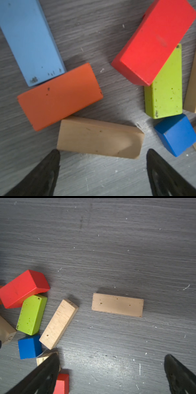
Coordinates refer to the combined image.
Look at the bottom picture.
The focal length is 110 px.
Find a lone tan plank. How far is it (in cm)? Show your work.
Pixel: (117, 305)
Opposite edges: (92, 301), (142, 308)
Size in pixels = sqrt((142 - 92)**2 + (308 - 301)**2) = 50 px
True size ~ 7.3 cm
Distance from the camera = focal length * true size / size in pixels = 110 * 7.3 / 50 = 16.1 cm
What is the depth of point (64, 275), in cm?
18.2
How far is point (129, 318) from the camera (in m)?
0.169
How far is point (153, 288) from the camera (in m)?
0.164
